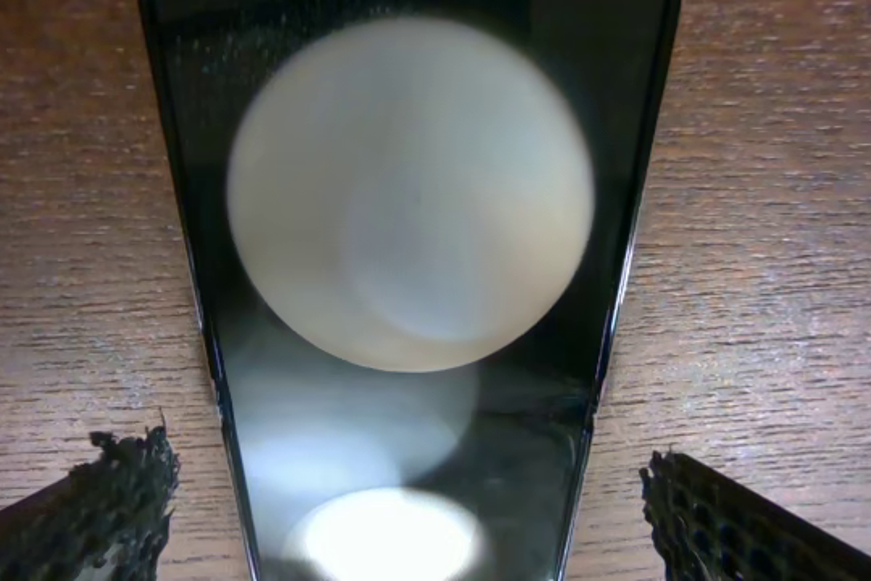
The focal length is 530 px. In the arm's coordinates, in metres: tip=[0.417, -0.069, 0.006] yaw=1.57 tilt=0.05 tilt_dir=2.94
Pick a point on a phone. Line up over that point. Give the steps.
Phone: at (410, 470)
Going straight down, the gripper lands at: (415, 439)
Gap right in the image ~ -0.001 m
Gap up in the image ~ -0.008 m
Image right, in the arm's axes = (cos(yaw), sin(yaw)) = (cos(1.57), sin(1.57)) = (0.001, 1.000)
Image up, in the arm's axes = (-sin(yaw), cos(yaw)) = (-1.000, 0.001)
Move = gap right * image right + gap up * image up = -0.001 * (0.001, 1.000) + (-0.008) * (-1.000, 0.001) = (0.008, -0.001) m
Goal = tip + move = (0.417, -0.069) + (0.008, -0.001) = (0.425, -0.070) m
Length of the move = sqrt(0.008**2 + (-0.001)**2) = 0.008 m
Lined up to begin with (within 0.02 m)? 0.008 < 0.02, so yes
